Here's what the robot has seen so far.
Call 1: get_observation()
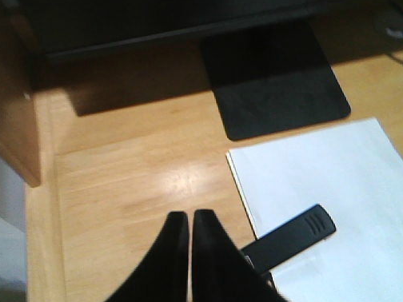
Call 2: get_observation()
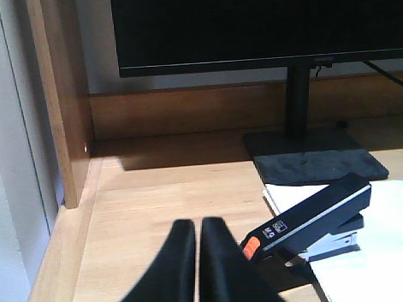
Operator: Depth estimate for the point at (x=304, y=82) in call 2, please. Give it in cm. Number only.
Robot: 64.9
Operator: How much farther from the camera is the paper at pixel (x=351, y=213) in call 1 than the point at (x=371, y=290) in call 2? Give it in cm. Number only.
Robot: 8.4
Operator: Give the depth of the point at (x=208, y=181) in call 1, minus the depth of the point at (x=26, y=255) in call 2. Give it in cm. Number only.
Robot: -8.1
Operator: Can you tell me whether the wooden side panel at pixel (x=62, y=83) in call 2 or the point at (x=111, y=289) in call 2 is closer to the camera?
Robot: point at (x=111, y=289) in call 2
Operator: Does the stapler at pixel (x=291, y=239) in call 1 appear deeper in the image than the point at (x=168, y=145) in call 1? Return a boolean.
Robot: false
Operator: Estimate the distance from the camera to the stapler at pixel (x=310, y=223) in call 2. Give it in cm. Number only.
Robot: 38.9
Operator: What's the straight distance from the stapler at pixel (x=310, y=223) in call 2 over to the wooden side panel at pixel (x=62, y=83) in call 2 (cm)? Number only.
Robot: 32.2
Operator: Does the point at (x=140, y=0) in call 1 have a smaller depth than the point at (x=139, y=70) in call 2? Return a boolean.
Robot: true
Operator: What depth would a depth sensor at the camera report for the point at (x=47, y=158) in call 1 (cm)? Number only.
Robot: 51.4
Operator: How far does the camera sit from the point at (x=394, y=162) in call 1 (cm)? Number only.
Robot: 49.6
